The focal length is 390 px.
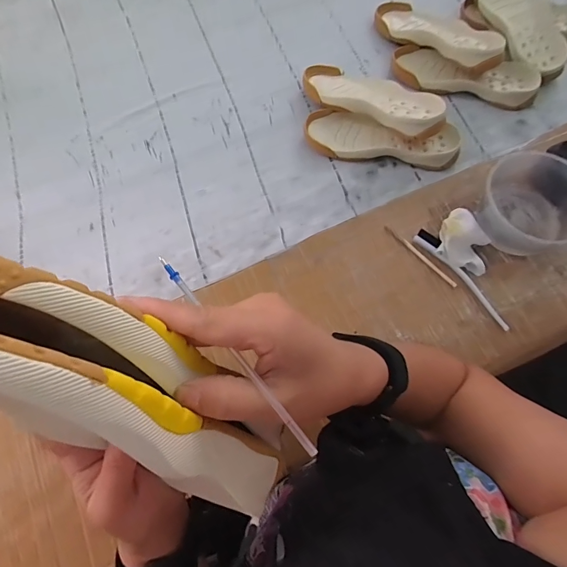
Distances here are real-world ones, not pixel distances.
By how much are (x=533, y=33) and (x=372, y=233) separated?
528 millimetres

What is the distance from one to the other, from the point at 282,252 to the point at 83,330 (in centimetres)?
40.0

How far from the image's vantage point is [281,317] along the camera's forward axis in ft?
0.63

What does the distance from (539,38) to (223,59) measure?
0.58 meters

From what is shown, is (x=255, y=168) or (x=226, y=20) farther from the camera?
(x=226, y=20)

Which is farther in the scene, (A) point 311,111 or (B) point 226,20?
(B) point 226,20

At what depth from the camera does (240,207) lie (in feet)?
2.01

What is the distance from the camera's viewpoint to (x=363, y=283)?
0.53 m

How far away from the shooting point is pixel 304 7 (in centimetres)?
78.4

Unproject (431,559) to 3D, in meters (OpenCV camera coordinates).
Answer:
(0.084, 0.157, 0.221)

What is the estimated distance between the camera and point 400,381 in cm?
26.4

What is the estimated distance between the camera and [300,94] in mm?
691

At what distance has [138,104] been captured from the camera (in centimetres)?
68.2

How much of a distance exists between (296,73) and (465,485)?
0.70 meters

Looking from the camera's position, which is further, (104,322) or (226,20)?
(226,20)

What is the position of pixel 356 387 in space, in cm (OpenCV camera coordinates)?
(4.2, 6.0, 22.4)

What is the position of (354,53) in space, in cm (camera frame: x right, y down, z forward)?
(13.4, -43.6, 73.5)

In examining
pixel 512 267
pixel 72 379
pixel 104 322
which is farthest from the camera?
pixel 512 267

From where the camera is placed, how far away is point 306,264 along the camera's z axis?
533 mm

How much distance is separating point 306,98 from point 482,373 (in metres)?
0.55

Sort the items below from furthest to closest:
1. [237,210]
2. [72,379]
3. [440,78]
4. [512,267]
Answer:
1. [440,78]
2. [237,210]
3. [512,267]
4. [72,379]

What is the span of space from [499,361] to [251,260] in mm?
359

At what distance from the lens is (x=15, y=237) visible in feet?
1.95
